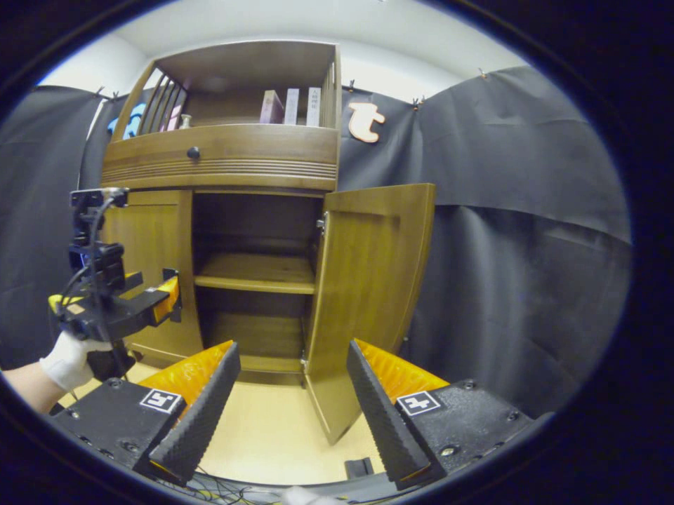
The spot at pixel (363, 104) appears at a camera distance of 940 mm.
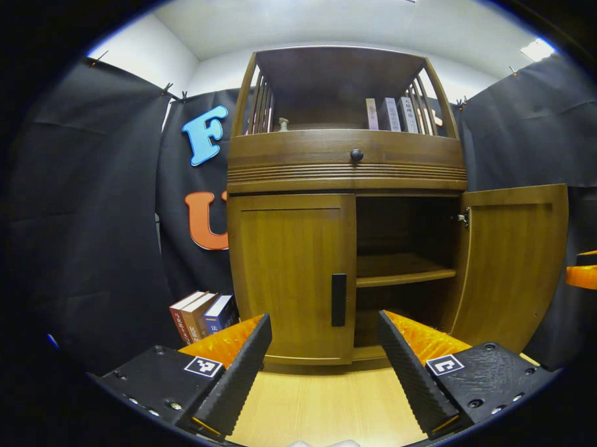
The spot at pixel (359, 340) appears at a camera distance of 571 mm.
